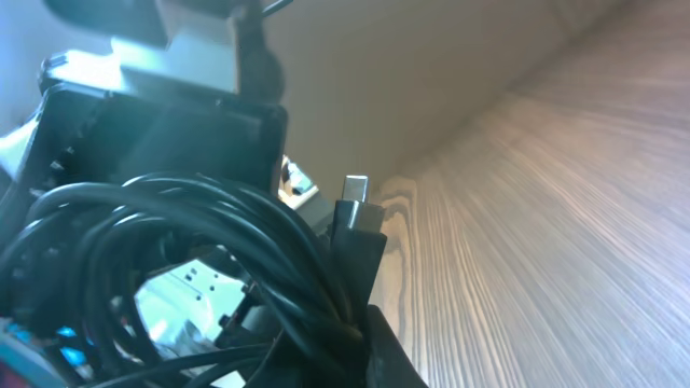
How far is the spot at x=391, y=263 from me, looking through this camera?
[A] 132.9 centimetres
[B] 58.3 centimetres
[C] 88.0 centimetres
[B] 58.3 centimetres
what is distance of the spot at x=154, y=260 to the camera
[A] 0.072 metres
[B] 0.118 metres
[B] 0.118 metres
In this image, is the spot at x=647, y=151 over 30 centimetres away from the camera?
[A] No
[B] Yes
[B] Yes
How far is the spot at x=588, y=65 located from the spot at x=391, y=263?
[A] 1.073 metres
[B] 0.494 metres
[B] 0.494 metres
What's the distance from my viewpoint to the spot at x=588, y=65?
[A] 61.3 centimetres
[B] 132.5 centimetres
[A] 61.3 centimetres
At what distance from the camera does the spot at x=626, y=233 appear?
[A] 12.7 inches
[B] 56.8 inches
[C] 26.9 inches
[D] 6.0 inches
[A] 12.7 inches
